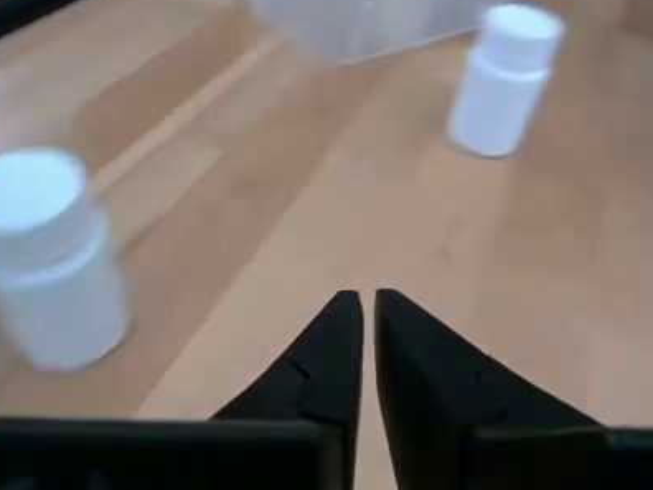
the round white cap at <521, 32> - width: 3.7 cm.
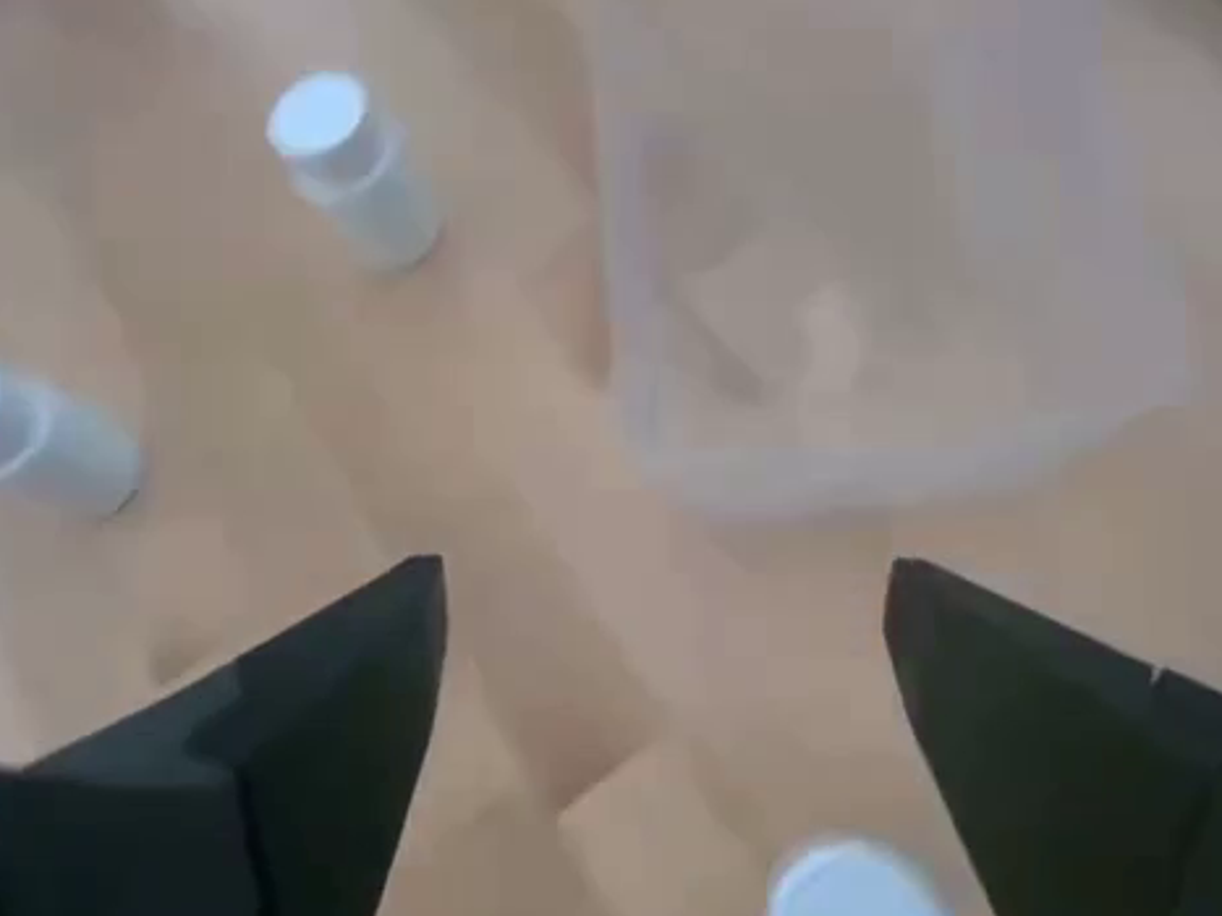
the cap at <323, 126> - width: 3.4 cm.
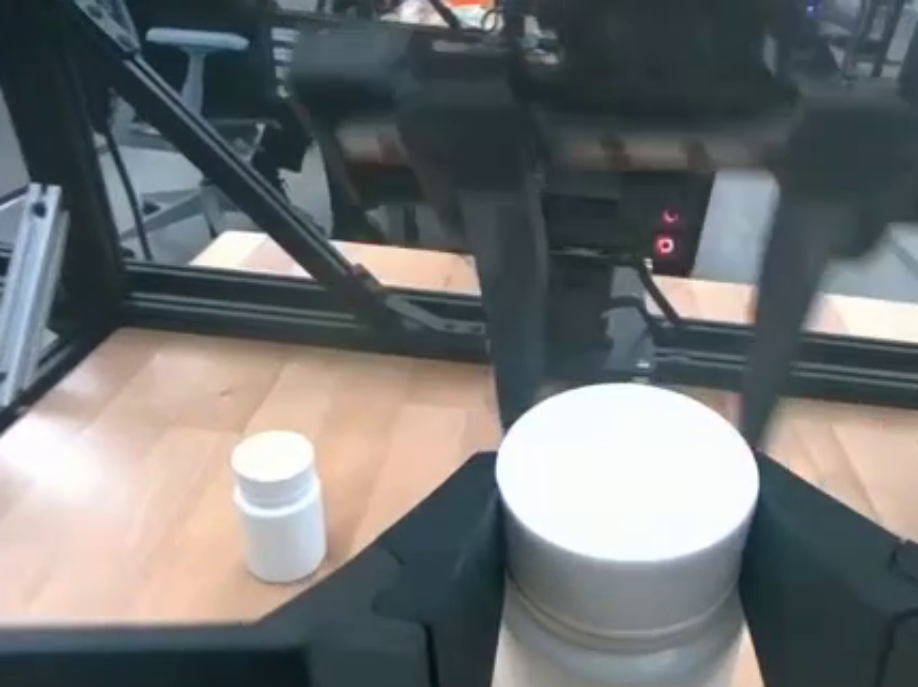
the white bottle cap at <628, 471> - width: 3.1 cm.
